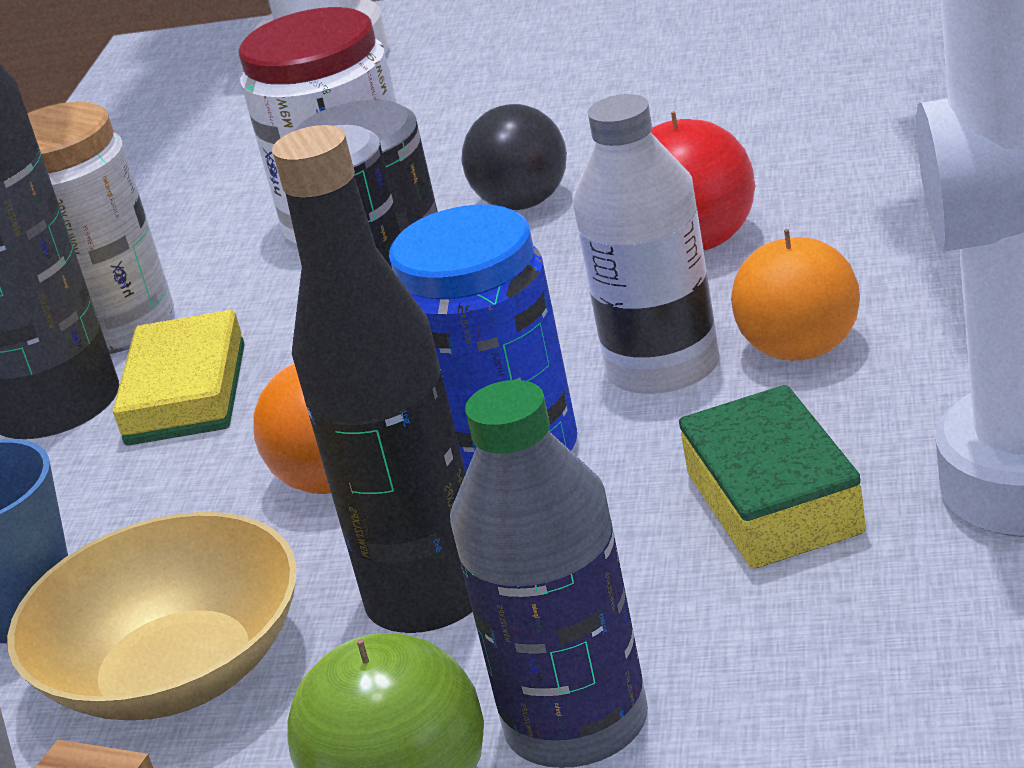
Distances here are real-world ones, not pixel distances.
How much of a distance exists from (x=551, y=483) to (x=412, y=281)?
204 millimetres

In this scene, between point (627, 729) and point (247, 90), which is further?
point (247, 90)

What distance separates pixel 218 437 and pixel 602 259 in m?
0.234

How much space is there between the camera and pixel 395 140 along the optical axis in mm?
1096

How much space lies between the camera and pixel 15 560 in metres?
0.926

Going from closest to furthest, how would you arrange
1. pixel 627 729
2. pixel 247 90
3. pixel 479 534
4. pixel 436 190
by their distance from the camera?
pixel 479 534, pixel 627 729, pixel 247 90, pixel 436 190

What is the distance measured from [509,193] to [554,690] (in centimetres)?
47.7

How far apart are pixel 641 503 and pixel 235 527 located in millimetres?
191

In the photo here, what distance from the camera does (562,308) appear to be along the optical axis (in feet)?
3.692

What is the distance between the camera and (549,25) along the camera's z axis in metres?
1.479

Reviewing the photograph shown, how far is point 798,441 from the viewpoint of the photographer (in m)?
0.916

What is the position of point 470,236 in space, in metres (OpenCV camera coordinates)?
(-0.019, -0.069, 0.946)

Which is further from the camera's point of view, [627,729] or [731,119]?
[731,119]

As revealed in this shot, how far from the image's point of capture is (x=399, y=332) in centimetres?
83.5

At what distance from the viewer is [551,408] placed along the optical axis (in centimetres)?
97.2

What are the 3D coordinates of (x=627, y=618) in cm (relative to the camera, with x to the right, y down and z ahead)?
(4.6, 9.3, 80.2)

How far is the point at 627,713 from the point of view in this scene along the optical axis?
0.811m
